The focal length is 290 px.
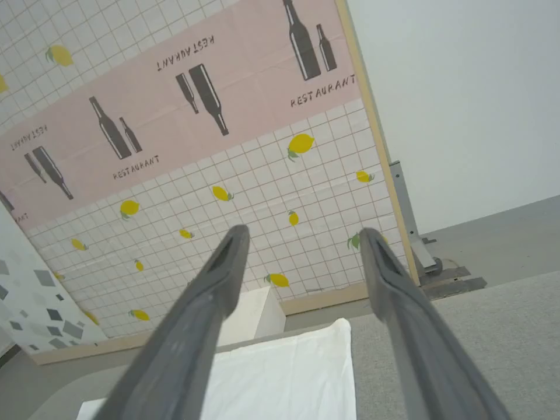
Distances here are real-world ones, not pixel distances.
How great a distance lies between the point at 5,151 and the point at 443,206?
4.789 ft

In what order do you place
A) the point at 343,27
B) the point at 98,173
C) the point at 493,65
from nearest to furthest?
1. the point at 343,27
2. the point at 493,65
3. the point at 98,173

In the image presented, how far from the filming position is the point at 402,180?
91.9 cm

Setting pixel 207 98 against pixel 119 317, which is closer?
pixel 207 98

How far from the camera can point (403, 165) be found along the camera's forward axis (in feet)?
2.997

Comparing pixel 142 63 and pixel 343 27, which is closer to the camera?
pixel 343 27

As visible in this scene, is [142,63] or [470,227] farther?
[470,227]

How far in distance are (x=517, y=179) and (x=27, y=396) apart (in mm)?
2101

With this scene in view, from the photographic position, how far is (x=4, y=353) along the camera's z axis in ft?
5.270

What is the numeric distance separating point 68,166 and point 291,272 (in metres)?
0.782

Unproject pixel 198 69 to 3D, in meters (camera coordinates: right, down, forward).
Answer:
(-0.209, -0.362, 0.743)

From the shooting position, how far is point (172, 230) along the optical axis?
37.41 inches

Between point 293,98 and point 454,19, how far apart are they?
497 millimetres

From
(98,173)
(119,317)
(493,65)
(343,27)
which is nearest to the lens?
(343,27)

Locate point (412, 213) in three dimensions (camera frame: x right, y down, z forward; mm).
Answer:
(457, 12, 963)

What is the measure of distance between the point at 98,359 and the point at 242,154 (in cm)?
116.4

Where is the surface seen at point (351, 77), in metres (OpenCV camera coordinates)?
(0.175, -0.321, 0.685)

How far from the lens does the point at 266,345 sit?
1.404 ft

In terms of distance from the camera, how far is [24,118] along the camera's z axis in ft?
2.888

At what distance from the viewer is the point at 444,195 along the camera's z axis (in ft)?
3.047

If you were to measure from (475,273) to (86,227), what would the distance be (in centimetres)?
126.0

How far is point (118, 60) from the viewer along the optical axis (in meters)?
0.768

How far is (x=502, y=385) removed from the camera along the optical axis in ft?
0.819
